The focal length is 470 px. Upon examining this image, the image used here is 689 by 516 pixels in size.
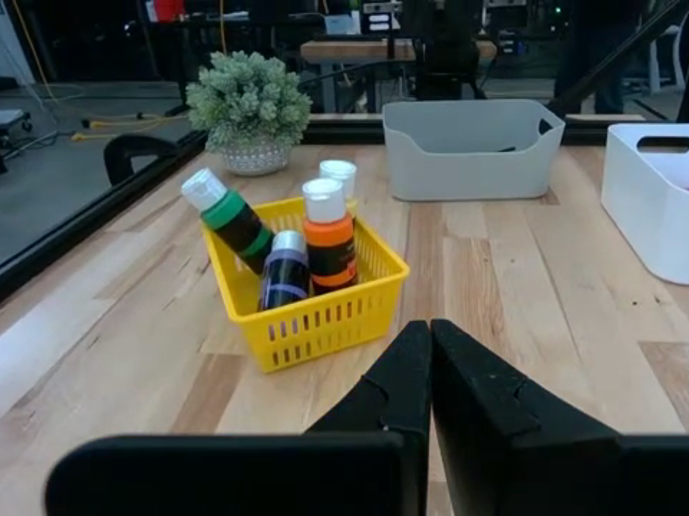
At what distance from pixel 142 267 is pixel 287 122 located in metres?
0.238

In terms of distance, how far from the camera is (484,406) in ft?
0.209

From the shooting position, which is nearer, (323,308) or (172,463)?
(172,463)

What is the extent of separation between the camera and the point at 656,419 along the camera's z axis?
0.805 feet

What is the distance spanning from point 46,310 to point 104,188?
3.012 m

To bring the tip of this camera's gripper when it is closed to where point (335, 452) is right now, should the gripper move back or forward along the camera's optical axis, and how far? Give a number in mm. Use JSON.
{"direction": "back", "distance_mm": 73}

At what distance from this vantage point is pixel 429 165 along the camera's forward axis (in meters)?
0.493

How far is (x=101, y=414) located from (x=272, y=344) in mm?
108

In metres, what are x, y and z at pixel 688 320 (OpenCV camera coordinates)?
(0.252, 0.046, 0.314)

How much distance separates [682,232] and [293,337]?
0.981ft

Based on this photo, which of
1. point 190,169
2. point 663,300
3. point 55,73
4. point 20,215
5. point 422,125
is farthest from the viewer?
point 55,73

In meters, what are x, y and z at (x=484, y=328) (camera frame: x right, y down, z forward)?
(0.101, 0.051, 0.326)

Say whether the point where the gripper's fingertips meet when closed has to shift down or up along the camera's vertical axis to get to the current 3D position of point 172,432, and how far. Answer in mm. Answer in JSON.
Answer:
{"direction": "down", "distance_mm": 79}

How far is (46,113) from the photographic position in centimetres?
465.4

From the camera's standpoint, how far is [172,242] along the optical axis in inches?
18.69

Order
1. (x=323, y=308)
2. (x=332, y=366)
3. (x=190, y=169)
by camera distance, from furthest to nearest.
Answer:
(x=190, y=169)
(x=332, y=366)
(x=323, y=308)

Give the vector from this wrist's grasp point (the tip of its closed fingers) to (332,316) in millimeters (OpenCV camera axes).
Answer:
(-28, 16, 181)

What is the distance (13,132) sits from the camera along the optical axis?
13.252 feet

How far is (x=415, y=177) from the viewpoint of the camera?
0.503 m

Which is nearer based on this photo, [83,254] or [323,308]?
[323,308]

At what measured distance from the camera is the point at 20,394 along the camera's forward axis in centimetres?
31.0

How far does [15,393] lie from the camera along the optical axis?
0.312m

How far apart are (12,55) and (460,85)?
5617 millimetres

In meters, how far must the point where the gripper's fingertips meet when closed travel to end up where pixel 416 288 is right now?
0.272

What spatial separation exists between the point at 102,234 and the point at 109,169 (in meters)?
0.207

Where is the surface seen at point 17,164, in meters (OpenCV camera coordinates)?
(-2.361, -0.683, 3.621)

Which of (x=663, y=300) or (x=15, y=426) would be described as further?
(x=663, y=300)
